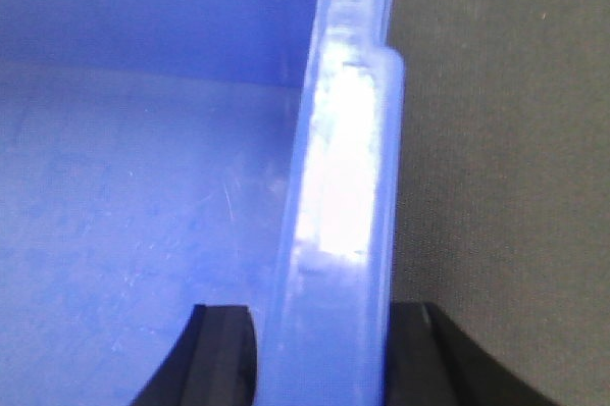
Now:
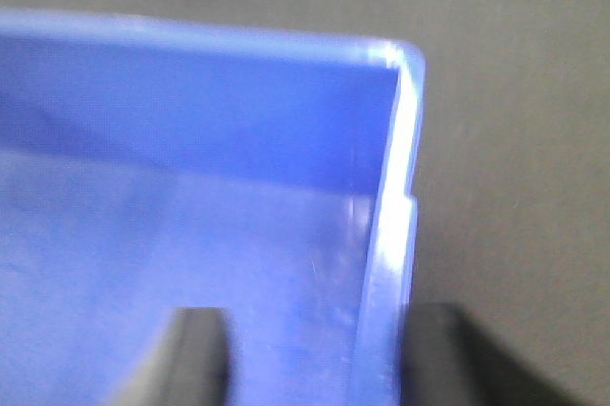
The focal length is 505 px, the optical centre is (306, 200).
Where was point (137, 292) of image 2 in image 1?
[20, 198]
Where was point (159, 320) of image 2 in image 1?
[55, 238]
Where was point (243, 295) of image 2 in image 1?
[169, 195]
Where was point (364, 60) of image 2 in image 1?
out of view
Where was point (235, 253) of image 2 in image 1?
[153, 134]
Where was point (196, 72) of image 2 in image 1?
out of view
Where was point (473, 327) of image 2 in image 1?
on the gripper
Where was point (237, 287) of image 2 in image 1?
[159, 184]
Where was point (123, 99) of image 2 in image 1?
out of view
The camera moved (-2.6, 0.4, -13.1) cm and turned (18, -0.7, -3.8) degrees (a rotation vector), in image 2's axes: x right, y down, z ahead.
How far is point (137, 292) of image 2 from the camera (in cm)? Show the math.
In image 1: (20, 198)
Lens distortion: small
Corrected for the turn = (20, 198) rotated by (-18, 0.7, 3.8) degrees = (11, 341)
Disparity in x = 11 − 137 = -126 px
Pixels from centre = 11 − 306 = -295 px
Depth = (focal length × move right − pixels from centre × move ahead) ÷ disparity = (505 × (-2.6) − (-295) × (-13.1)) ÷ (-126) = (-1313 − 3864.5) ÷ (-126) = -5177.5 ÷ (-126) = 41.1 cm
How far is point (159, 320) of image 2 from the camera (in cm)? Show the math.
In image 1: (55, 238)
Lens distortion: small
Corrected for the turn = (55, 238) rotated by (-18, 0.7, 3.8) degrees = (37, 388)
Disparity in x = 37 − 159 = -122 px
Pixels from centre = 37 − 306 = -269 px
Depth = (focal length × move right − pixels from centre × move ahead) ÷ disparity = (505 × (-2.6) − (-269) × (-13.1)) ÷ (-122) = (-1313 − 3523.9) ÷ (-122) = -4836.9 ÷ (-122) = 39.6 cm
